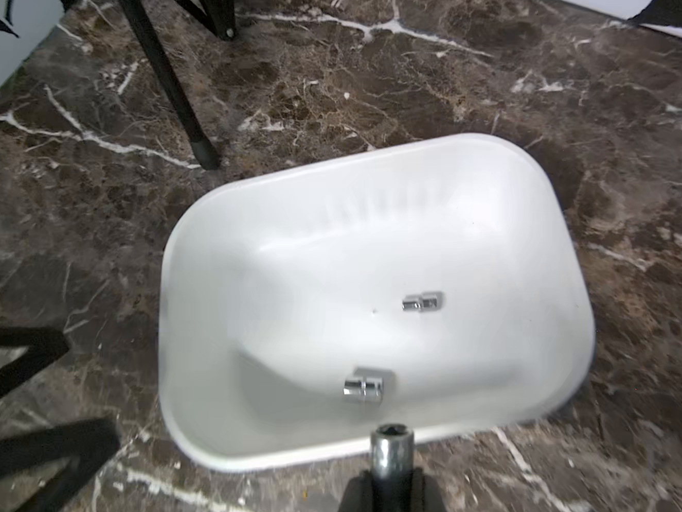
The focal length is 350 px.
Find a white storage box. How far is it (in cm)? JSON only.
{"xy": [325, 251], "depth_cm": 27.8}
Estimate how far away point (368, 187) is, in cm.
24.8
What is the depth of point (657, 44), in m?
0.307
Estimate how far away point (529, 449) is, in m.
0.232
